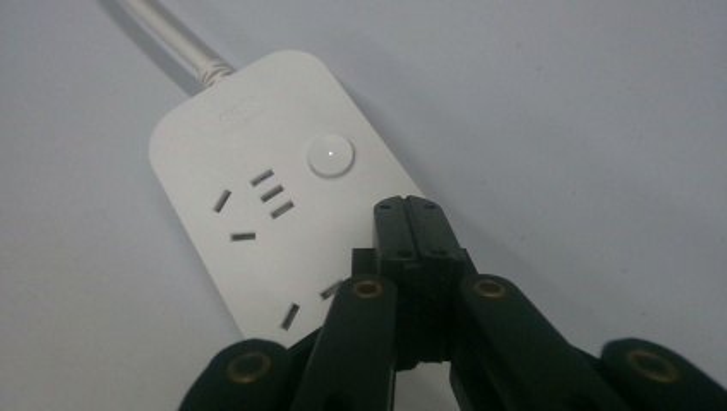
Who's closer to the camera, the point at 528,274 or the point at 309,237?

point at 309,237

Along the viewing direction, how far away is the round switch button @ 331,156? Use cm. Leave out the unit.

11.8

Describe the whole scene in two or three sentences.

A white power strip with a round button and several socket slots lies at an angle on a plain, pale surface, with its cable running off toward the top left. A black gripper with brass-coloured rings at its joints reaches in from the bottom, its fingers closed together in front of part of the strip.

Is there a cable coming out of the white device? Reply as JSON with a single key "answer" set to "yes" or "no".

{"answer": "yes"}

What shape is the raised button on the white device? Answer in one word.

Round

